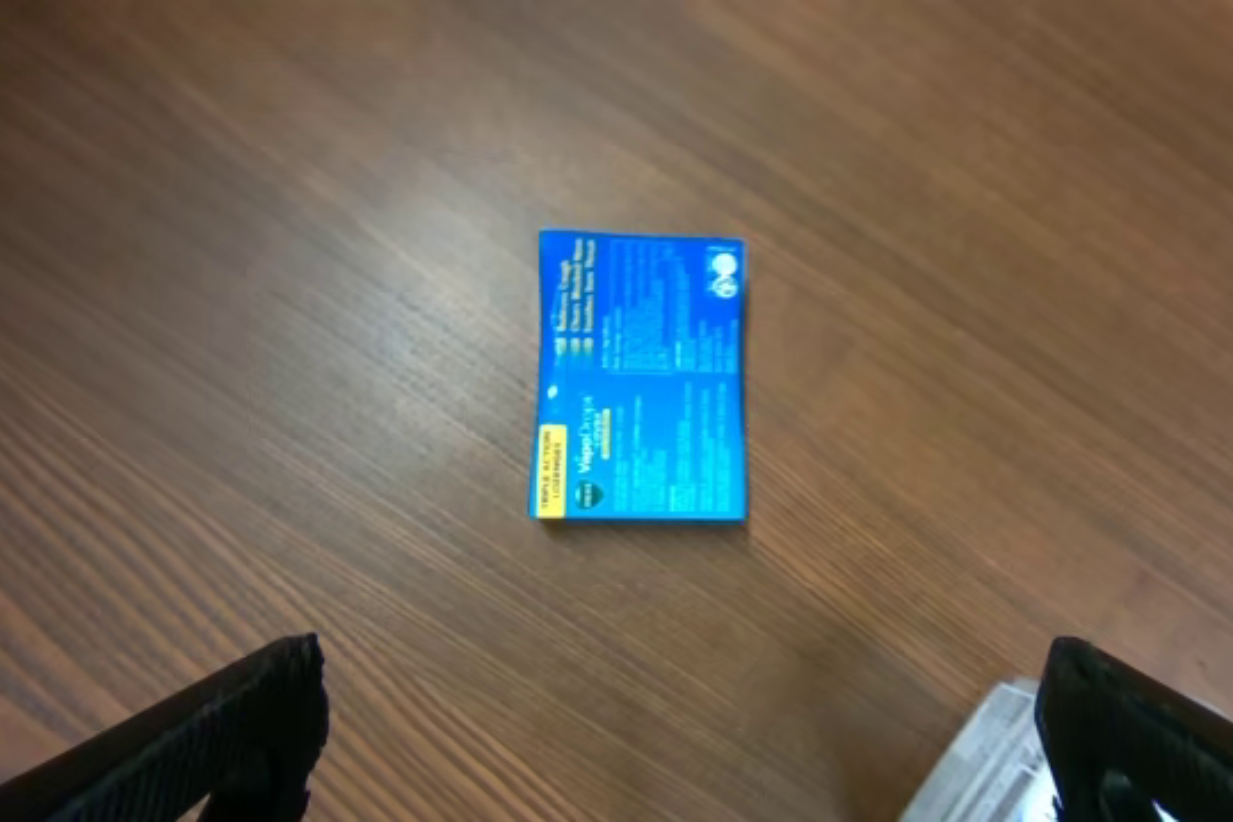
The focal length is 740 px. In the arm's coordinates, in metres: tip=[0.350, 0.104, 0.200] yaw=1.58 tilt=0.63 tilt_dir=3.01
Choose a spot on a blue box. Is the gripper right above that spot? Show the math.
Blue box: at (642, 407)
Spot straight below the gripper: (629, 578)
Offset right in the image ≈ 0.003 m
Offset up in the image ≈ 0.066 m
Image right, in the arm's axes = (cos(yaw), sin(yaw)) = (cos(1.58), sin(1.58)) = (-0.009, 1.000)
Image up, in the arm's axes = (-sin(yaw), cos(yaw)) = (-1.000, -0.009)
Move = offset right · image right + offset up · image up = 0.003 · (-0.009, 1.000) + 0.066 · (-1.000, -0.009) = (-0.066, 0.002) m
Target = tip + move = (0.350, 0.104) + (-0.066, 0.002) = (0.284, 0.106) m
Distance to move = √((-0.066)² + 0.002²) = 0.066 m
Lined up (within 0.02 m)? 0.066 ≥ 0.02, so no
